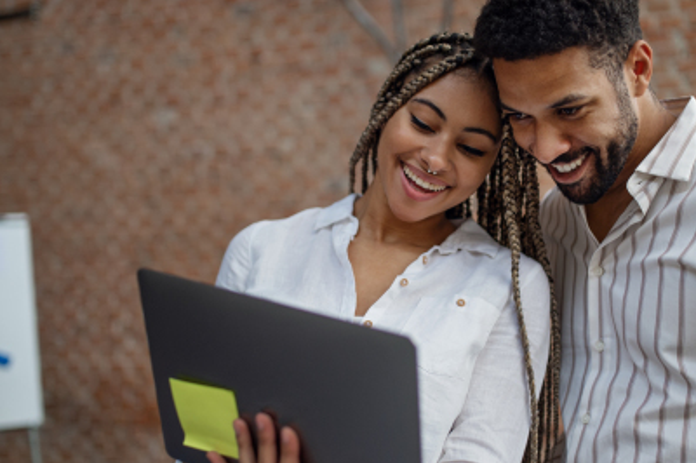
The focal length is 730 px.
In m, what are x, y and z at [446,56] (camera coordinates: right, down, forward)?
(0.19, -0.34, 1.41)

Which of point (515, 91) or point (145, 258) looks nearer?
point (515, 91)

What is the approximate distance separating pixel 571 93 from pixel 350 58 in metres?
3.16

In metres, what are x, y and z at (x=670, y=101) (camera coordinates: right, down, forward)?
(0.62, -0.25, 1.36)

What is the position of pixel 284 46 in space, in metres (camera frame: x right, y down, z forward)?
(-0.37, -1.09, 4.35)

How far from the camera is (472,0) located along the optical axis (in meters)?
3.99

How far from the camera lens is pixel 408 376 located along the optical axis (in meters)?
0.80

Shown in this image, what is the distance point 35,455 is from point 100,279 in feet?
3.86

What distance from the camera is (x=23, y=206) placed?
505 centimetres

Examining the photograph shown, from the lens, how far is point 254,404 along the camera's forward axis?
3.13 feet

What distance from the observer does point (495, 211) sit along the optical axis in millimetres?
1571

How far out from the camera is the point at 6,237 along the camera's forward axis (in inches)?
172

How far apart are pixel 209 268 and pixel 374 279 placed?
3284mm

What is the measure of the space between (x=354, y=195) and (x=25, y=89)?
13.6 feet

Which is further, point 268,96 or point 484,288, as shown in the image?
point 268,96

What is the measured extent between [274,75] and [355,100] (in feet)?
1.76

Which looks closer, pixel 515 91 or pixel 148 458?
pixel 515 91

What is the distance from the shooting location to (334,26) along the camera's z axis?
4243 mm

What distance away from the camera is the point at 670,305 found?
1.16 metres

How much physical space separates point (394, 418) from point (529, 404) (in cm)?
52

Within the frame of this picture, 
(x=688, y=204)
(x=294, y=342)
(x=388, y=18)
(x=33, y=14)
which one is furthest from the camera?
(x=33, y=14)

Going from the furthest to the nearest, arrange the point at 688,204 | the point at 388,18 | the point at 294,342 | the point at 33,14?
the point at 33,14 → the point at 388,18 → the point at 688,204 → the point at 294,342

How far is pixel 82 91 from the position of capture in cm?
484
